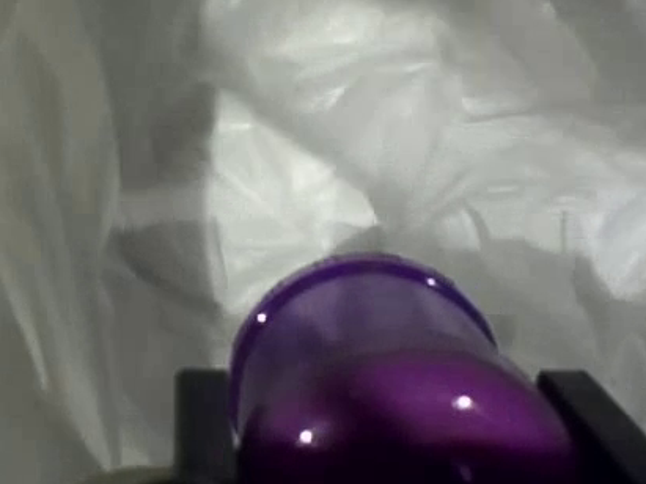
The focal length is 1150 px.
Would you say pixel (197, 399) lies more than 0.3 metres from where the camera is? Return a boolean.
False

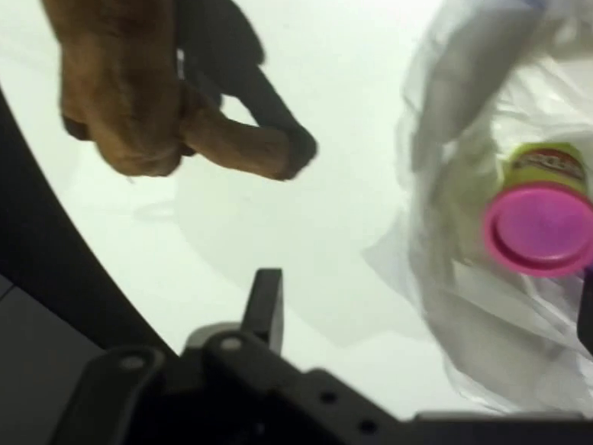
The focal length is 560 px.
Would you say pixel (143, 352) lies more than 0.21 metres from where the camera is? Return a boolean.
False

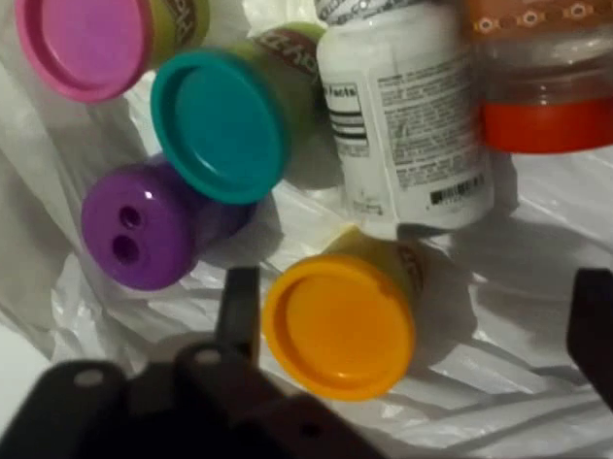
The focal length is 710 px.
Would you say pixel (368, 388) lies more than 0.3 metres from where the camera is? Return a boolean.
False

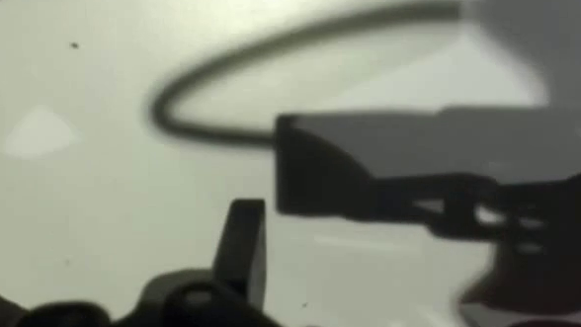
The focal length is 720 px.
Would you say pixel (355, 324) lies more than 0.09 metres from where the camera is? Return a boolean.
True

